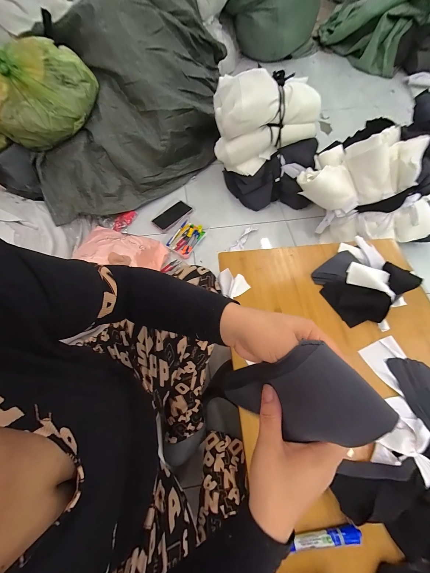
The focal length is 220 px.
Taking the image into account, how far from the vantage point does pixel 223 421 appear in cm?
48.7

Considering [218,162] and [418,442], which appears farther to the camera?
[218,162]

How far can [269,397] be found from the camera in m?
0.223

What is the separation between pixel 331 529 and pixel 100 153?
3.939 ft

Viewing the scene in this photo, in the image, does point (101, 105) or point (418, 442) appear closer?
point (418, 442)

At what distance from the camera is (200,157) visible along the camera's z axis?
111.2 centimetres

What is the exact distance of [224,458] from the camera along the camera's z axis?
17.06 inches

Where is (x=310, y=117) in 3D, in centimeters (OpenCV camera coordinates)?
(33.0, -58.4, 77.0)

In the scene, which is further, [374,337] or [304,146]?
[304,146]

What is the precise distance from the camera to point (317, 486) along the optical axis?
183 mm

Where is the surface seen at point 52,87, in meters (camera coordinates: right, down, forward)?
(-0.535, -0.657, 0.738)

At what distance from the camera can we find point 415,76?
1.461 m

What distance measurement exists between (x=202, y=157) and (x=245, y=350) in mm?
1132

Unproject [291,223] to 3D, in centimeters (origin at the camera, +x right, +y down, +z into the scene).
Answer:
(31.7, -26.2, 93.3)

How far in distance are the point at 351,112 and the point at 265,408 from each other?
1773mm

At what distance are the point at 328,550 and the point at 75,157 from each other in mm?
1208

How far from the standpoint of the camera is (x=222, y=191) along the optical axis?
1031 millimetres

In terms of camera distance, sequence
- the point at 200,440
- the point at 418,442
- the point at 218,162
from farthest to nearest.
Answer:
the point at 218,162, the point at 200,440, the point at 418,442

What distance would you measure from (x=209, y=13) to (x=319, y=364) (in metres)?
2.016

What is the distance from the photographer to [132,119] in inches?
34.95

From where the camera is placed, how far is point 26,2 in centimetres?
91.5

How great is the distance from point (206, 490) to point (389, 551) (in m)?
0.296

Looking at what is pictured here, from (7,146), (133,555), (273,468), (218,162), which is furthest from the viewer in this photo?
(218,162)
